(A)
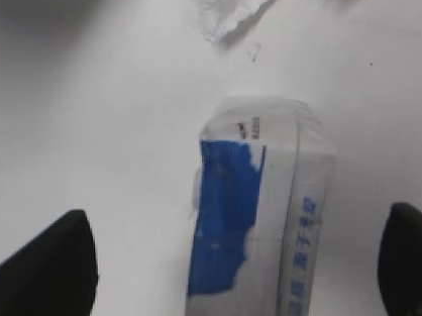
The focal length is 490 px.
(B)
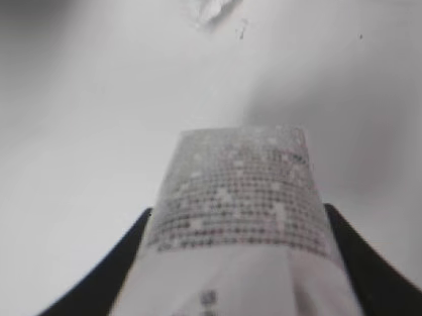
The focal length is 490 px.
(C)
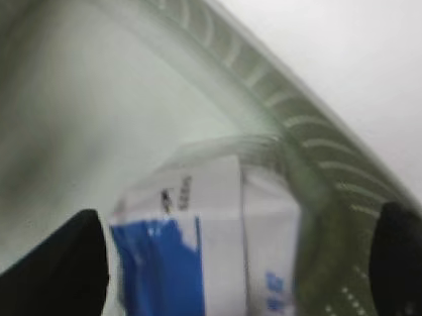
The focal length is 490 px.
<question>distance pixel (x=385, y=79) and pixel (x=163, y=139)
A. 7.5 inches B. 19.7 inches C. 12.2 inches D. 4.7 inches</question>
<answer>D</answer>
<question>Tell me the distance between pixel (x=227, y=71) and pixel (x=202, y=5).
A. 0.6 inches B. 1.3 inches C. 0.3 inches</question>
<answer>B</answer>
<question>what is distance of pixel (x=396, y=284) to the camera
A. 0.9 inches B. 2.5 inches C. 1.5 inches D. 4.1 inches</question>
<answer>D</answer>
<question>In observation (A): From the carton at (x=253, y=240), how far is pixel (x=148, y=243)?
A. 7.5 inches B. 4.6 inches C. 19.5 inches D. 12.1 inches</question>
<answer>B</answer>
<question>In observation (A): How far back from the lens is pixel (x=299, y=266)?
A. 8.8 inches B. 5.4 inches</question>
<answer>B</answer>
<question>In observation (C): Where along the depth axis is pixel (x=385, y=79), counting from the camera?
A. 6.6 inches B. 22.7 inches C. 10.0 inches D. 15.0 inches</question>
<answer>C</answer>
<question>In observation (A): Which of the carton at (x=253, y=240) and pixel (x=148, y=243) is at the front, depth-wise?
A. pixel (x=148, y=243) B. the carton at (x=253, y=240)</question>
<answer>B</answer>
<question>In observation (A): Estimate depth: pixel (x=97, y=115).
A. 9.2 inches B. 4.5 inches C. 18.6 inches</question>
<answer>A</answer>
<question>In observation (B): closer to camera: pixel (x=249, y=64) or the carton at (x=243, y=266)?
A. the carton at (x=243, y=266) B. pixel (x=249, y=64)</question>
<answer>A</answer>
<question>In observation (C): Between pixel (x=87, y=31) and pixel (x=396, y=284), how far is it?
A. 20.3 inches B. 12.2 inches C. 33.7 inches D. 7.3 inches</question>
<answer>D</answer>
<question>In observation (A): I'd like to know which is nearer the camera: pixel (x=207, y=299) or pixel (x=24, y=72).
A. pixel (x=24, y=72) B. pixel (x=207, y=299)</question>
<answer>B</answer>
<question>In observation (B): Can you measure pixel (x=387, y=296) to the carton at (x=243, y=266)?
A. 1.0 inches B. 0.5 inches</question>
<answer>A</answer>
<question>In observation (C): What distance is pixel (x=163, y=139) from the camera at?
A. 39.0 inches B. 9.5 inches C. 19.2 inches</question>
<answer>B</answer>
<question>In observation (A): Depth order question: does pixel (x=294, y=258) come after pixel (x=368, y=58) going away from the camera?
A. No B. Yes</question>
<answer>A</answer>
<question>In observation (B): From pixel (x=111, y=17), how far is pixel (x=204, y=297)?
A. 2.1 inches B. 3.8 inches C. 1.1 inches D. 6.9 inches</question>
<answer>D</answer>
